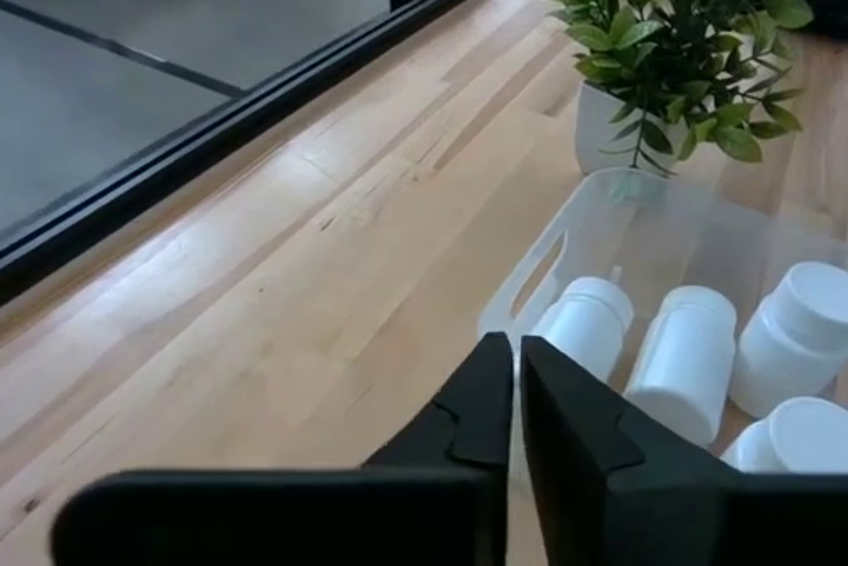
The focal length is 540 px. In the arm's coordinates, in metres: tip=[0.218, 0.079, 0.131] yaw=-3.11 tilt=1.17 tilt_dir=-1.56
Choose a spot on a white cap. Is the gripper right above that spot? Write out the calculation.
White cap: at (825, 304)
Spot straight below the gripper: below the image
Offset right in the image ≈ 0.138 m
Offset up in the image ≈ 0.085 m
Image right, in the arm's axes = (cos(yaw), sin(yaw)) = (cos(-3.11), sin(-3.11)) = (-1.000, -0.032)
Image up, in the arm's axes = (-sin(yaw), cos(yaw)) = (0.032, -1.000)
Move = offset right * image right + offset up * image up = 0.138 * (-1.000, -0.032) + 0.085 * (0.032, -1.000) = (-0.135, -0.089) m
Target = tip + move = (0.218, 0.079) + (-0.135, -0.089) = (0.083, -0.010) m
Distance to move = sqrt((-0.135)^2 + (-0.089)^2) = 0.162 m
Lined up (within 0.02 m)? 0.162 >= 0.02, so no
